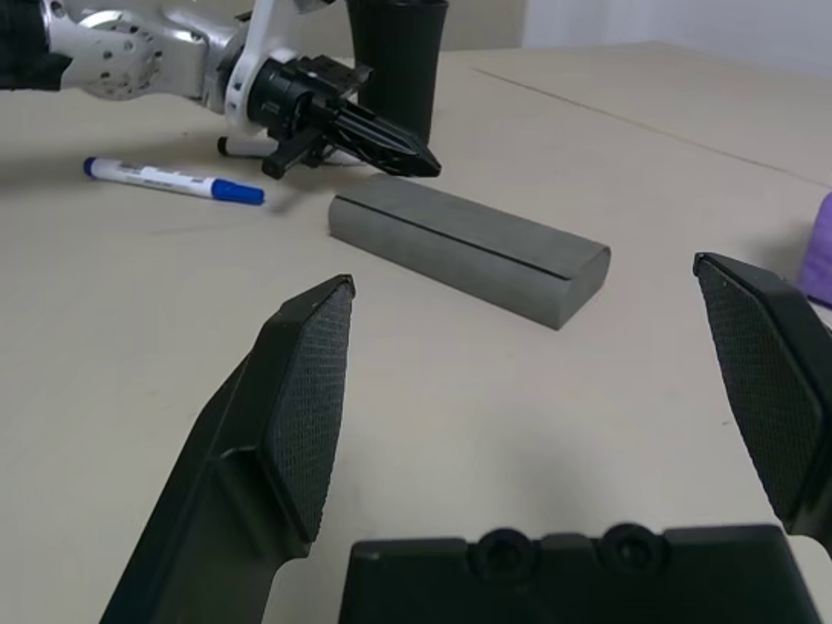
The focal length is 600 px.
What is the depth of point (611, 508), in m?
0.215
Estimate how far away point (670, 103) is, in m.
0.765
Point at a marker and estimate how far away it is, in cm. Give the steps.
Position in the image: (100, 169)
Edges: (85, 166), (263, 196)
Size in pixels = sqrt((263 - 85)^2 + (196 - 166)^2) = 181 px
Actual size: about 11.2 cm
Depth = focal length * actual size / size in pixels = 600 * 11.2 / 181 = 37.1 cm
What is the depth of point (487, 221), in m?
0.340
